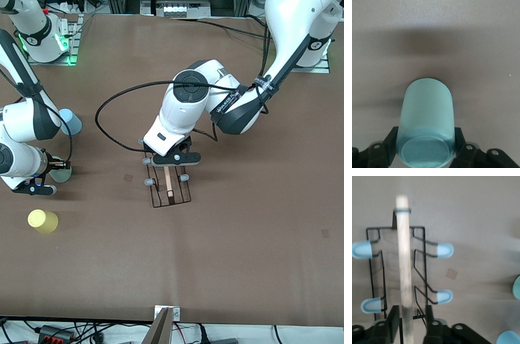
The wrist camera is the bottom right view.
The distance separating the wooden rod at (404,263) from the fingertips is 6.3 centimeters.
